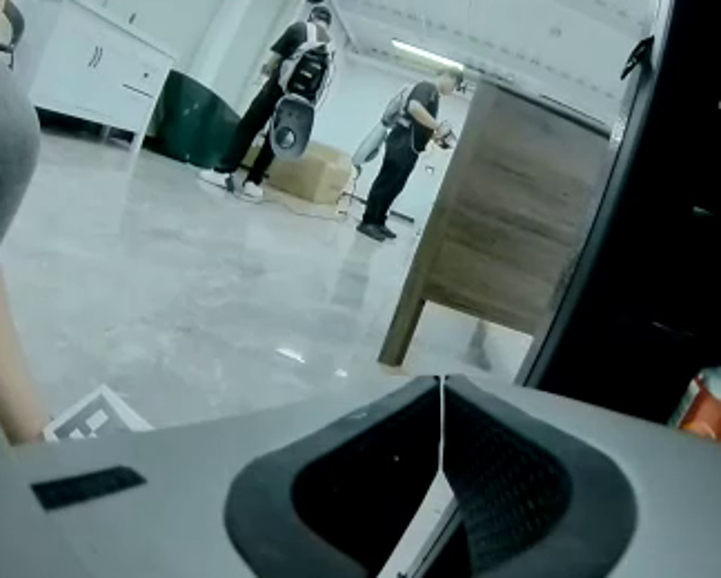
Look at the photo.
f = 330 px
(1) please estimate depth for pixel x=664, y=41
In centimeters, please. Leave out the unit.
Solution: 11
(2) please estimate depth for pixel x=477, y=225
In centimeters, please. Leave out the unit.
Solution: 76
(3) please estimate depth for pixel x=212, y=18
In centimeters, please. Leave out the unit.
Solution: 293
(4) please estimate depth for pixel x=214, y=134
In centimeters, please. Leave out the unit.
Solution: 285
(5) please estimate depth for pixel x=497, y=174
In centimeters, please. Leave out the unit.
Solution: 72
